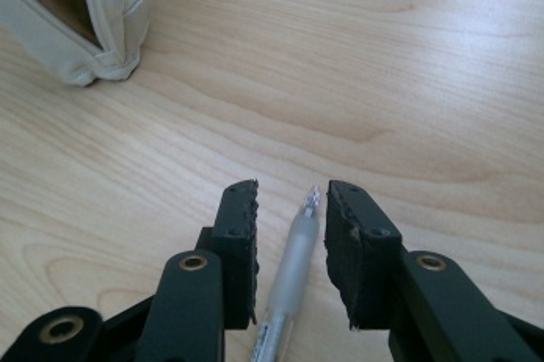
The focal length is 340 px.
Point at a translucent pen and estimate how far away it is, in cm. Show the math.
Pixel: (289, 267)
Endpoints: (274, 278), (304, 287)
Size in pixels = sqrt((304 - 274)**2 + (287 - 278)**2) = 31 px
Actual size ~ 1.2 cm
Distance = focal length * actual size / size in pixels = 340 * 1.2 / 31 = 13.2 cm
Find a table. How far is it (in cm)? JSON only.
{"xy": [441, 94], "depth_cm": 17.4}
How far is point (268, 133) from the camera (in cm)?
17.1
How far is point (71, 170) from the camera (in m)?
0.170
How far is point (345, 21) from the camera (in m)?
0.205
